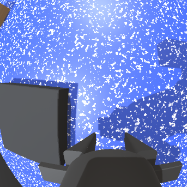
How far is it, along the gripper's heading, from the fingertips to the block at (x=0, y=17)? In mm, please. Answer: About 9 millimetres, forward only.
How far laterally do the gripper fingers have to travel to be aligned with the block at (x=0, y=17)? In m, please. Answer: Roughly 0.185 metres left.
